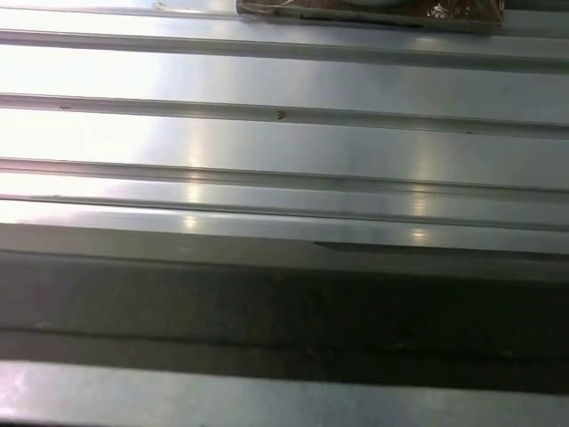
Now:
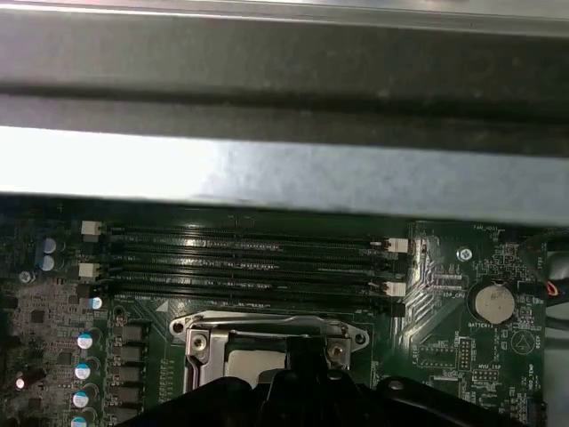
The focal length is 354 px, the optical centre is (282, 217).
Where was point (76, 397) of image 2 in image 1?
out of view
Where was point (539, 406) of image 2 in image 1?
out of view
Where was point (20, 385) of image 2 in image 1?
out of view
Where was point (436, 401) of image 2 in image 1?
out of view
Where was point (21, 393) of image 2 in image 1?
out of view
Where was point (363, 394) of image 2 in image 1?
out of view
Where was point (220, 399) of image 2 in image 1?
out of view
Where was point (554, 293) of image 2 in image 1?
out of view
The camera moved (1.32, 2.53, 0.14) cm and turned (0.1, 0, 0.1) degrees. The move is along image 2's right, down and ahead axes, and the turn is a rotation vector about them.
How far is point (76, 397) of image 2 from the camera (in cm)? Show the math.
Match in image 1: out of view, so can't triangulate
Depth by eye ≈ 17.2 cm
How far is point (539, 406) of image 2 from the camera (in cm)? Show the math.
Match in image 1: out of view, so can't triangulate
Depth by eye ≈ 17.7 cm
